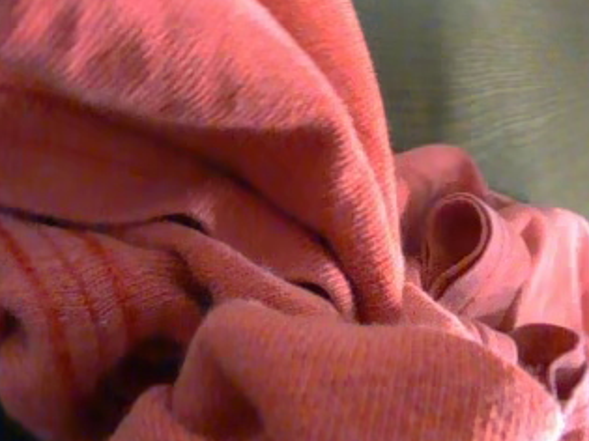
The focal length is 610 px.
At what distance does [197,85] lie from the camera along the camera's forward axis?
0.292ft

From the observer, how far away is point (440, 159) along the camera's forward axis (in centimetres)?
22.4

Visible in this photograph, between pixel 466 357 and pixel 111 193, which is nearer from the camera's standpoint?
pixel 466 357

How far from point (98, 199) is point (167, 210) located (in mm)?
10

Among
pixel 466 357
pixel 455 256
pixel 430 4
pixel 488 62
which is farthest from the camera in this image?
pixel 488 62

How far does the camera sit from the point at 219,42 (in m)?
0.090

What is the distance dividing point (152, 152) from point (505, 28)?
1.014ft

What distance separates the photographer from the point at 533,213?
0.242 m

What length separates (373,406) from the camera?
0.210 feet

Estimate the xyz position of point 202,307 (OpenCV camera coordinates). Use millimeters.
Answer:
(-14, 13, 95)

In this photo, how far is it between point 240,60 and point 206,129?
0.012m

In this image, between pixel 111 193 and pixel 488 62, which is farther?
pixel 488 62

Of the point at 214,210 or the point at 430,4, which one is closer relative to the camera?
the point at 214,210

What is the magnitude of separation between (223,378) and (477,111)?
25.7cm

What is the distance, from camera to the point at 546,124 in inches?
15.04

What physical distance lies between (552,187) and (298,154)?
0.321m

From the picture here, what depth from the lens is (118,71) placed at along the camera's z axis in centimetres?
8.4

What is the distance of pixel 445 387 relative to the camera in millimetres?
64

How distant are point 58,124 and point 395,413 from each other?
0.061m

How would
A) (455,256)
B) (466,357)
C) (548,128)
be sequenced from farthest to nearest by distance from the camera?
(548,128) > (455,256) > (466,357)

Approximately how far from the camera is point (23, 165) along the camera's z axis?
3.51 inches

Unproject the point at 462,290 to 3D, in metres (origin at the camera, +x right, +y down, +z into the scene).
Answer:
(0.056, 0.023, 0.198)

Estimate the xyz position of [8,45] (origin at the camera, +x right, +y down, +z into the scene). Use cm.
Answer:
(-3.5, -2.2, 7.8)
